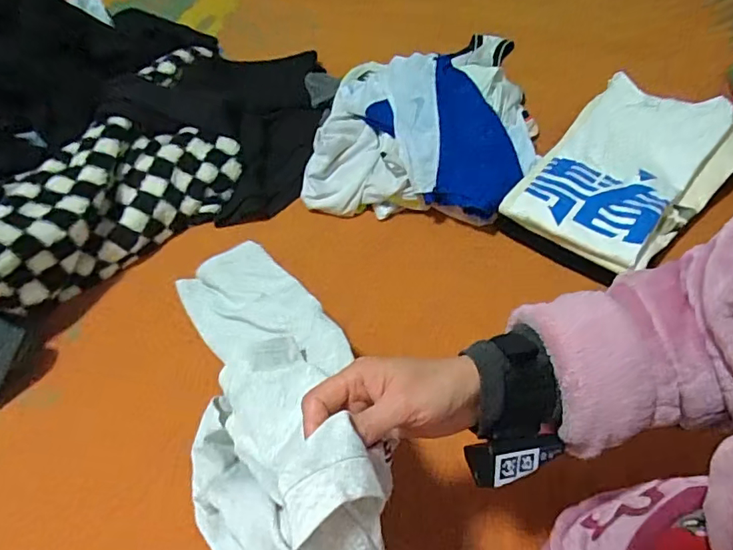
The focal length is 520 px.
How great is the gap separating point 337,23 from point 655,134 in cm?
87.1

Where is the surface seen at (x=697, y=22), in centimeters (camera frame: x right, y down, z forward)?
(71.9, -54.9, 110.2)

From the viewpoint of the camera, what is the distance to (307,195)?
0.816m

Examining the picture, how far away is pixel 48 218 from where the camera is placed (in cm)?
67.3

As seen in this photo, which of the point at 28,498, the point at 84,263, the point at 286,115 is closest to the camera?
the point at 28,498

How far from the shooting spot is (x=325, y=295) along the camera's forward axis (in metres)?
0.821

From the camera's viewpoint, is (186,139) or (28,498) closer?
(28,498)

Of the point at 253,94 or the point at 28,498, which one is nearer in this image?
the point at 28,498

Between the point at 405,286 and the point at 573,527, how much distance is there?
1.427 ft

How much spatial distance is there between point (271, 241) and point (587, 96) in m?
0.929

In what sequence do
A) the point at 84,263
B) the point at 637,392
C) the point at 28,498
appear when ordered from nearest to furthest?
1. the point at 637,392
2. the point at 28,498
3. the point at 84,263

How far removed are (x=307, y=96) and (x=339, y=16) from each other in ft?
1.579

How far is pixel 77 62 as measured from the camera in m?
0.820

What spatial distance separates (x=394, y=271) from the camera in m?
0.807

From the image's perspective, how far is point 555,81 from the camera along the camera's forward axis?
4.089 ft

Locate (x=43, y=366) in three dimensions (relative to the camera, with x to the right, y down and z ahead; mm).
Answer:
(-401, 114, 668)

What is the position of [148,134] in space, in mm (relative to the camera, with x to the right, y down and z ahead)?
(-333, -215, 817)

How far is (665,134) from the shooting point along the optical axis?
746mm

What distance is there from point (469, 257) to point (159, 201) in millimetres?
461

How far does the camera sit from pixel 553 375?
354 millimetres

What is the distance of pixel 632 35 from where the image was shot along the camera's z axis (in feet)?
3.787

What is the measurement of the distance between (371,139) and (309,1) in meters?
0.630

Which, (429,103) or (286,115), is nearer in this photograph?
(429,103)
